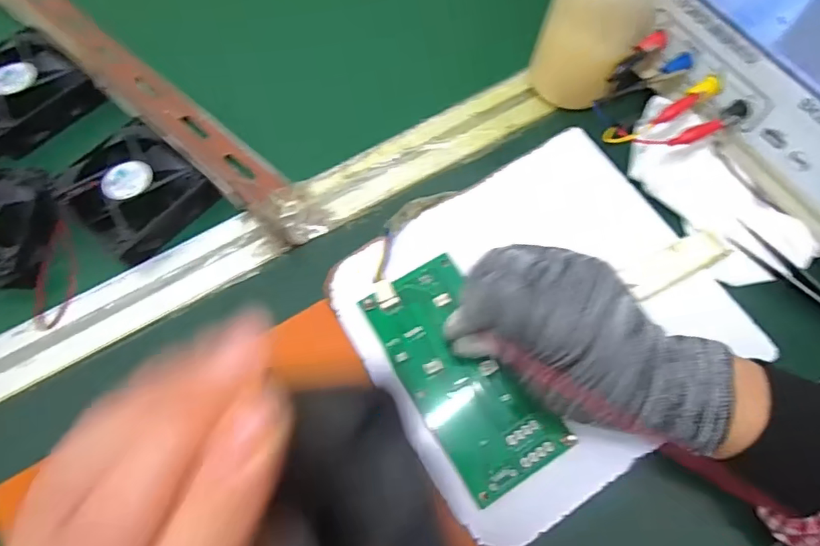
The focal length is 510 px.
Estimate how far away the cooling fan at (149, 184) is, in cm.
35.3
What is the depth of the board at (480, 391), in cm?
29.8
